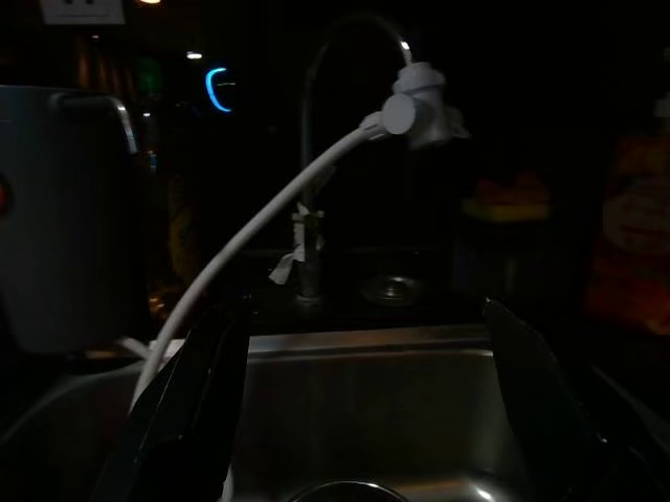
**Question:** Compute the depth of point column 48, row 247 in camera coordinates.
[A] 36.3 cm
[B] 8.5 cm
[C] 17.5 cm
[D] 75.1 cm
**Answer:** [A] 36.3 cm

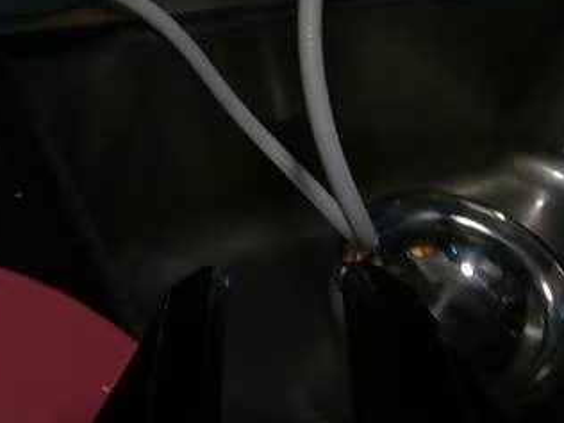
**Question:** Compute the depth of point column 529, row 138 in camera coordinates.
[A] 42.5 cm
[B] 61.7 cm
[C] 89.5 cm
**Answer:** [B] 61.7 cm

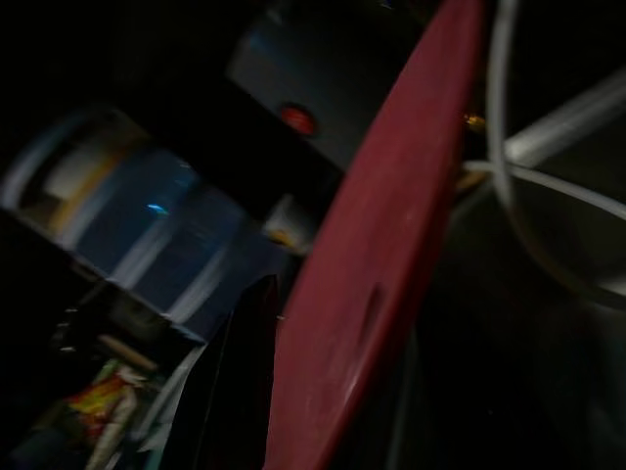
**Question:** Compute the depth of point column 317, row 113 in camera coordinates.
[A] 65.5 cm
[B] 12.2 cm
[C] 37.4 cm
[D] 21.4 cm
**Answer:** [C] 37.4 cm

